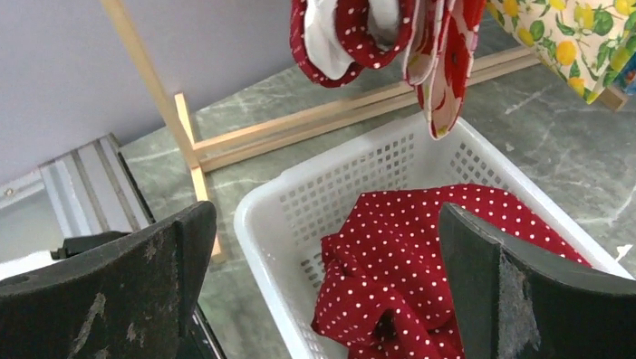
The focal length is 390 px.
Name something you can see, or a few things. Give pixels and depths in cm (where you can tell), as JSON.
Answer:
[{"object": "white basket", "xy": [267, 248]}, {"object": "red white-dotted skirt", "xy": [421, 257], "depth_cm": 35.9}]

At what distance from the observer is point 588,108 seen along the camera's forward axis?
21.85 inches

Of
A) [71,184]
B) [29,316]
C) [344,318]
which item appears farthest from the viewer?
[71,184]

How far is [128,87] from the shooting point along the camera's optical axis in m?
0.534

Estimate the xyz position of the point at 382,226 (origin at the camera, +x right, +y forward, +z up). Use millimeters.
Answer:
(62, 373, -45)

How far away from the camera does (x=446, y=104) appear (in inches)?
13.41

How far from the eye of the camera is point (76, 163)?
547mm

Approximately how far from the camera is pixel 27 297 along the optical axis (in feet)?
0.215

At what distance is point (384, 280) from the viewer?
35.2 cm

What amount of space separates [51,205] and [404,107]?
0.491 metres

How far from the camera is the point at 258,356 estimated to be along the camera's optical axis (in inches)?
15.58

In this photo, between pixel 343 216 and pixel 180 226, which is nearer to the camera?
pixel 180 226

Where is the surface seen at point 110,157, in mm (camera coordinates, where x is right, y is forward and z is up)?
(-282, 549, 30)

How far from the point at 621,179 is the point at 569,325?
1.807ft

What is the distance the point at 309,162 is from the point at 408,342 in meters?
0.188

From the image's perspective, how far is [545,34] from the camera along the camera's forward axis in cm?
36.1

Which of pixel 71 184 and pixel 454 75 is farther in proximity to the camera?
pixel 71 184

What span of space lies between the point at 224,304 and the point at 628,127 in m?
0.592
